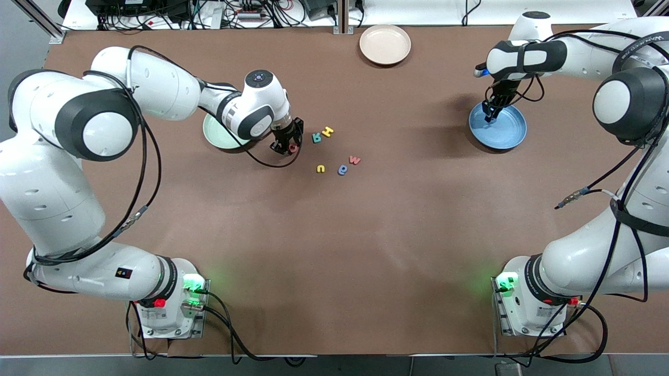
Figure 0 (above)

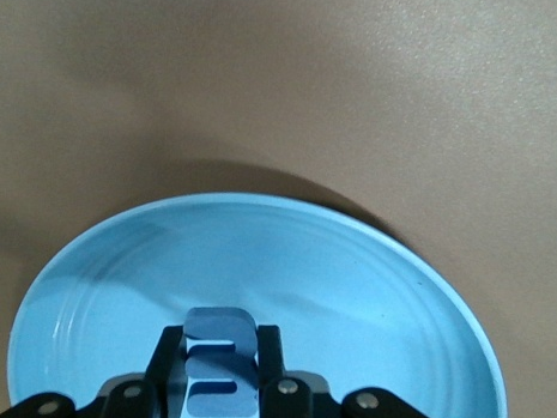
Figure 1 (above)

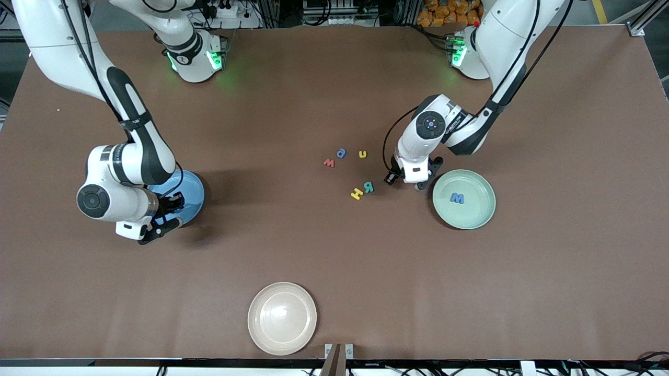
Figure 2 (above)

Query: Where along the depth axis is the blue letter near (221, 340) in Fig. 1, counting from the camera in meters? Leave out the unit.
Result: 0.150
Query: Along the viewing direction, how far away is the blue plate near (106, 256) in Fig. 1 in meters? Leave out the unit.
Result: 0.179
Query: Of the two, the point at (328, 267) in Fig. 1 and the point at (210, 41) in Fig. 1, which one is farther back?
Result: point at (328, 267) in Fig. 1
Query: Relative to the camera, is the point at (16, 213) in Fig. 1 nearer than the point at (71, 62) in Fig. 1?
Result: no
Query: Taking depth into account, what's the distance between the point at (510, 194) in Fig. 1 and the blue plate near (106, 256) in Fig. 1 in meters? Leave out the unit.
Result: 0.151
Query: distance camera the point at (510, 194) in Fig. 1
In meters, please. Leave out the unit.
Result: 0.167
